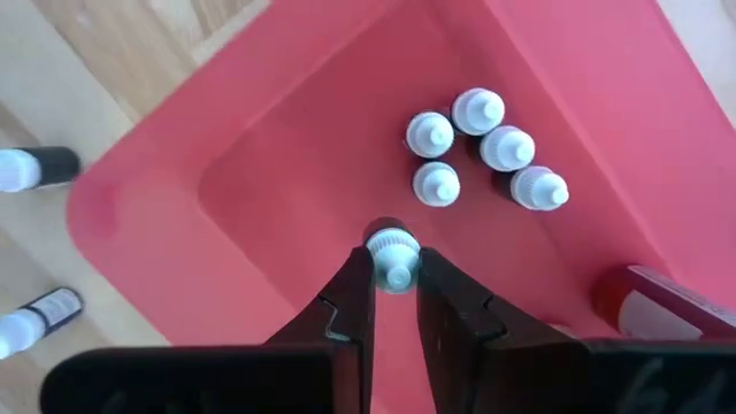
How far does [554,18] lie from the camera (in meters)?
0.170

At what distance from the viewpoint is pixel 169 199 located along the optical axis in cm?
18.8

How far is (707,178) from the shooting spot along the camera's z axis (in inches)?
7.23

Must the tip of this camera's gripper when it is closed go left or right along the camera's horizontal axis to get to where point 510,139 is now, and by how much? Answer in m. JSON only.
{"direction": "right", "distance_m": 0.043}

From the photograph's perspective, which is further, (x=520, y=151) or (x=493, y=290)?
(x=493, y=290)

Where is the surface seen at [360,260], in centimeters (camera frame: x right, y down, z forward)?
(-0.1, 1.3, 9.5)

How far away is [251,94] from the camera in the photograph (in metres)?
0.177

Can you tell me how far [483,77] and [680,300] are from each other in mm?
127

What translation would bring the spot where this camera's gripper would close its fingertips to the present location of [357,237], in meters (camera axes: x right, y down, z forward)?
(-0.015, -0.003, 0.081)

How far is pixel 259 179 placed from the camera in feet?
0.607

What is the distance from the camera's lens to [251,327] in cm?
20.1

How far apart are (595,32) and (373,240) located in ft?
0.494

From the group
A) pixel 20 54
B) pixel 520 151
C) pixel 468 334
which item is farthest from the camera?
pixel 20 54

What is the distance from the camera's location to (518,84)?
17.5 centimetres

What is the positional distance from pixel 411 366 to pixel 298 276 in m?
0.080

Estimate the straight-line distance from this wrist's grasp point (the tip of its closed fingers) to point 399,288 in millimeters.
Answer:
10

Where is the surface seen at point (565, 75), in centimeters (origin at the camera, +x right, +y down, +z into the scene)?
(9.3, -6.2, 17.4)

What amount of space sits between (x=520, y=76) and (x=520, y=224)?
0.072 meters

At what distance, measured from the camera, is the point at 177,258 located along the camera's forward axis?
19.4 cm

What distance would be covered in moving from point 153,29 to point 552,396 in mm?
205

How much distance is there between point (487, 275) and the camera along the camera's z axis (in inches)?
7.67

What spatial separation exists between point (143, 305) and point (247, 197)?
85mm

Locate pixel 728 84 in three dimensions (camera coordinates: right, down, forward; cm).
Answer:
(17.1, -5.8, 17.5)

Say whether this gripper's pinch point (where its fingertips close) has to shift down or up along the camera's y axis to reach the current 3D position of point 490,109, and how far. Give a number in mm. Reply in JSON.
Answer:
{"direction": "up", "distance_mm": 54}

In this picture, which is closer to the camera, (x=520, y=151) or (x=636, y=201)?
(x=520, y=151)

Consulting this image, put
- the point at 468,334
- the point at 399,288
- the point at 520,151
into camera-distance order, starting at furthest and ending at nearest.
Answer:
the point at 520,151 → the point at 399,288 → the point at 468,334

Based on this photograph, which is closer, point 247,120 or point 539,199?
point 539,199
